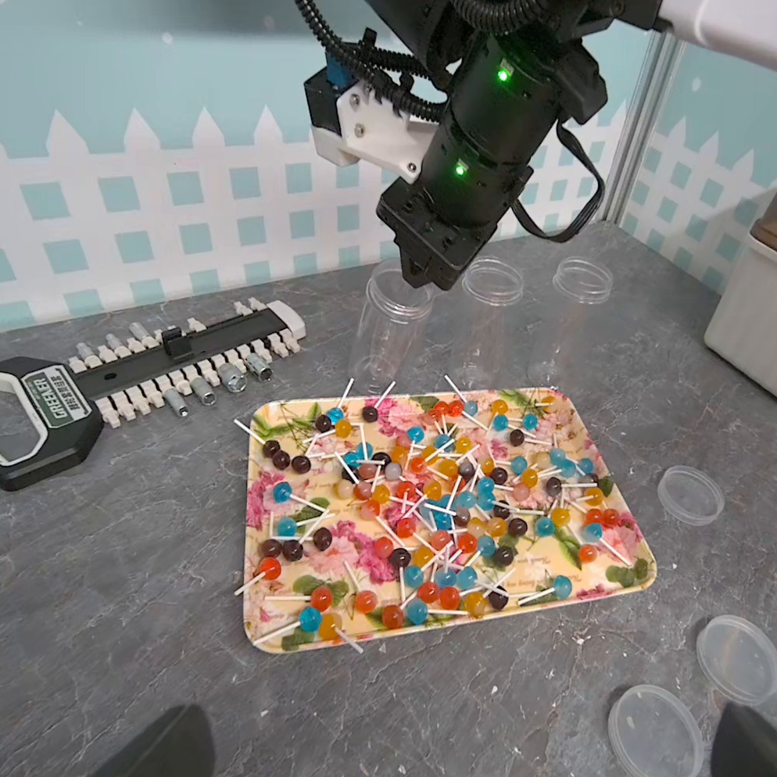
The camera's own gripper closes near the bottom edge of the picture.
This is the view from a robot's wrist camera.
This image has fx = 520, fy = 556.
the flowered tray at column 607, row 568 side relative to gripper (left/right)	Right
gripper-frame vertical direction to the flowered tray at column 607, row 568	Down
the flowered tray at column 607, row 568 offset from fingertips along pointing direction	26.0 cm
